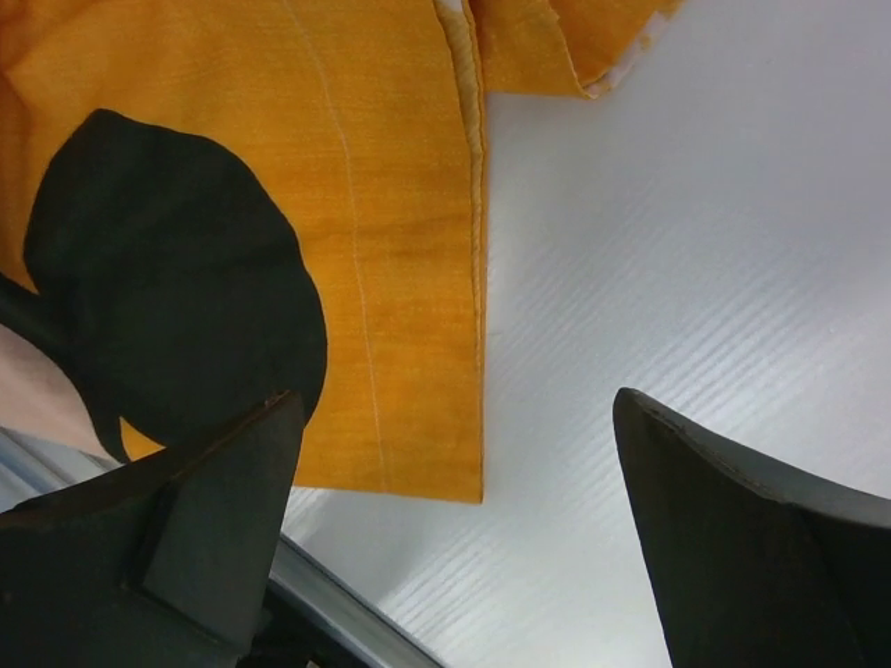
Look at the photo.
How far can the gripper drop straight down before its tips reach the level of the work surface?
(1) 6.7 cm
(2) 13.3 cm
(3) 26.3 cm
(1) 6.7 cm
